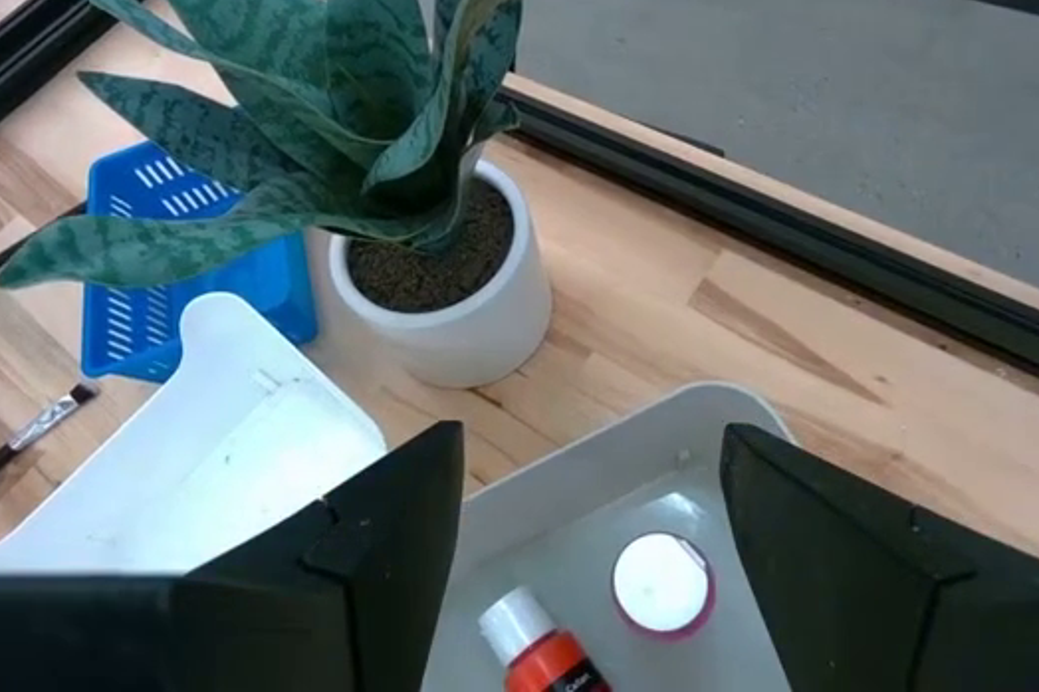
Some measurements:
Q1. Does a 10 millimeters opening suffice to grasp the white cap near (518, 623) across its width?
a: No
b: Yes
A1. a

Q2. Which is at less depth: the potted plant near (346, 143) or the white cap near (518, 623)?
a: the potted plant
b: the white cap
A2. a

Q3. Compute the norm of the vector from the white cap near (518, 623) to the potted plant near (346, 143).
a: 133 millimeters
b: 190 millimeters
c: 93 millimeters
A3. b

